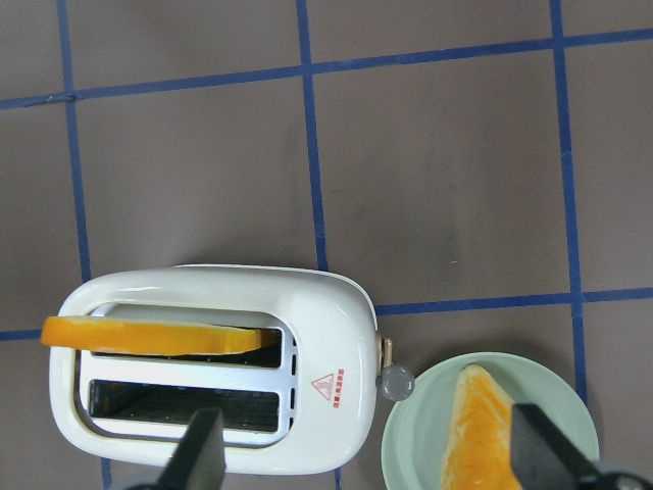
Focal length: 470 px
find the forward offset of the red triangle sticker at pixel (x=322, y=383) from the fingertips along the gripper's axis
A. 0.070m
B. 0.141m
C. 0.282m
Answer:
B.
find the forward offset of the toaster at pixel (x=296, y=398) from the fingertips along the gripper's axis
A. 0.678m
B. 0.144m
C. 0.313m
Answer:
B.
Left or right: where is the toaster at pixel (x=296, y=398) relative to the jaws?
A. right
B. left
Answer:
B.
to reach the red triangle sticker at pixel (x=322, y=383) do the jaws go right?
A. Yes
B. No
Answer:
B.
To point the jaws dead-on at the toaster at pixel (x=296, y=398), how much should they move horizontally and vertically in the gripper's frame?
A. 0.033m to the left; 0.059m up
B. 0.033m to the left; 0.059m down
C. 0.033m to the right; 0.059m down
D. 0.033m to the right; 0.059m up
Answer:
B.
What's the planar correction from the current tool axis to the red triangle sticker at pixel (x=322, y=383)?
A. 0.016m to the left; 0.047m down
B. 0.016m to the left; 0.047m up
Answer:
A.
